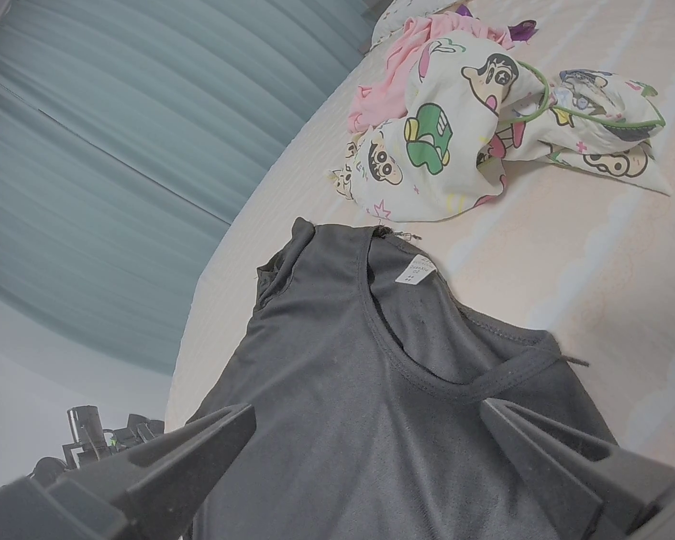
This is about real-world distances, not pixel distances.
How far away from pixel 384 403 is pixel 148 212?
1760mm

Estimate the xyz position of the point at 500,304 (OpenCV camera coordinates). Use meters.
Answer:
(0.099, 0.020, 0.132)

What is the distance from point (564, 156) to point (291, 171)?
730 mm

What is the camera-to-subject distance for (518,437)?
0.179 feet

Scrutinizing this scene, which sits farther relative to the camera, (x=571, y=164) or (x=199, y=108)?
(x=199, y=108)

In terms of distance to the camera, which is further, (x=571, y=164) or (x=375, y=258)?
(x=375, y=258)

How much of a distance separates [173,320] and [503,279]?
2.223 meters

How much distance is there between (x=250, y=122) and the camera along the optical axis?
1.270 metres

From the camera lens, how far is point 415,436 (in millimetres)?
125

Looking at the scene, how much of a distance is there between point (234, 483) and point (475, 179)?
403 mm

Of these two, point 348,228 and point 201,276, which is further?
point 201,276

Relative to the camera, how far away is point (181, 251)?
153.9cm

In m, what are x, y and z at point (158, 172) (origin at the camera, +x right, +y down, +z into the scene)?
(-1.062, -0.577, 1.246)

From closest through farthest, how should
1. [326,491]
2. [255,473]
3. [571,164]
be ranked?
[571,164]
[326,491]
[255,473]

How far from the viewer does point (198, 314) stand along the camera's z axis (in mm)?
882

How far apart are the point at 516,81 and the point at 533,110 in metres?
0.026

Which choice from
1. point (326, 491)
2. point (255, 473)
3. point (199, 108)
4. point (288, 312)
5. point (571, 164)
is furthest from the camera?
point (199, 108)

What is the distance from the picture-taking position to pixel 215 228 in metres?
1.535

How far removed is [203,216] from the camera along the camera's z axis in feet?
4.830

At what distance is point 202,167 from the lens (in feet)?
4.323

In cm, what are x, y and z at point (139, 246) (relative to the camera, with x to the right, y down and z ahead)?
(-132.2, -17.1, 141.7)

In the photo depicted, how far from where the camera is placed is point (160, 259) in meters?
1.516

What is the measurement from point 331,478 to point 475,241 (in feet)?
0.686
